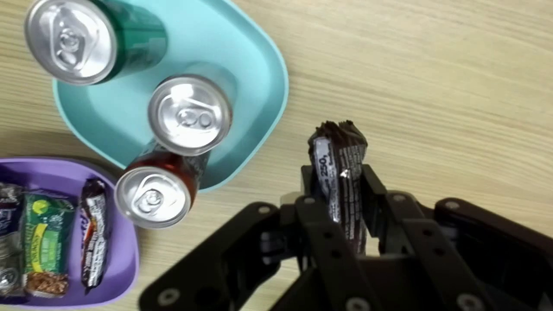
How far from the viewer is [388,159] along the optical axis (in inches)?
13.76

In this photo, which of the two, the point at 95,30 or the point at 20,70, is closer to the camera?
the point at 95,30

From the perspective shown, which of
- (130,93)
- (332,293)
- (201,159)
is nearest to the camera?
(332,293)

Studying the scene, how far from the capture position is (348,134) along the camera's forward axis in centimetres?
15.4

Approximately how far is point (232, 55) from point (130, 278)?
0.868 ft

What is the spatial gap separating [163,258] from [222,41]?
0.848 feet

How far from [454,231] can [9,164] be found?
0.39m

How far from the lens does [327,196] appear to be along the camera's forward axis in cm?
14.6

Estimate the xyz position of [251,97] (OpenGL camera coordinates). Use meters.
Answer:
(-0.028, 0.058, -0.316)

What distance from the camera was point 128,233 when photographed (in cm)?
35.7

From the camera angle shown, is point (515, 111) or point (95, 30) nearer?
point (95, 30)

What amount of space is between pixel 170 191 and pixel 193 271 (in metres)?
0.15

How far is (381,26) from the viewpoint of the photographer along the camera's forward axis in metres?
0.30

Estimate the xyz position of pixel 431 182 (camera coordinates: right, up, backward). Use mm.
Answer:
(175, -31, -362)

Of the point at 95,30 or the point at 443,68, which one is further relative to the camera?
the point at 443,68

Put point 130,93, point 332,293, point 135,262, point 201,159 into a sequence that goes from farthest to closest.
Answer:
point 135,262 > point 130,93 > point 201,159 > point 332,293

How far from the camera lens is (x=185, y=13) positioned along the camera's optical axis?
0.28 meters

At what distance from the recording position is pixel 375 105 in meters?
0.33

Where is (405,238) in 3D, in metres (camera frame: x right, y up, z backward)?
(0.039, -0.025, -0.098)

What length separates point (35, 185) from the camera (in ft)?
1.09

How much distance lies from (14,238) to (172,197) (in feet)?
0.71

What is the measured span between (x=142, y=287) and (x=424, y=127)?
0.38 m

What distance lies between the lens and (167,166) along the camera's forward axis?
226mm
